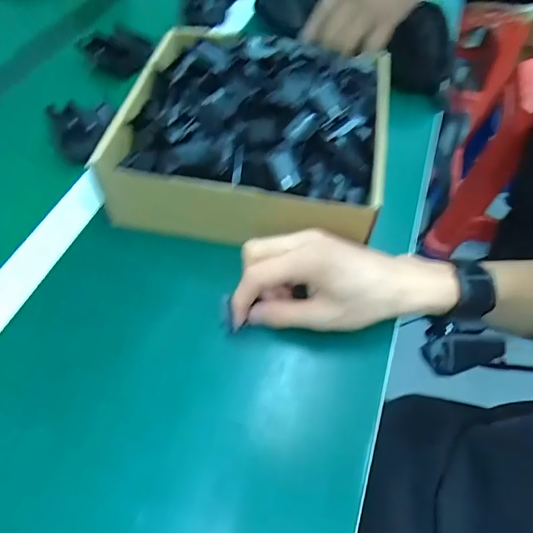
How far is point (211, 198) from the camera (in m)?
0.362
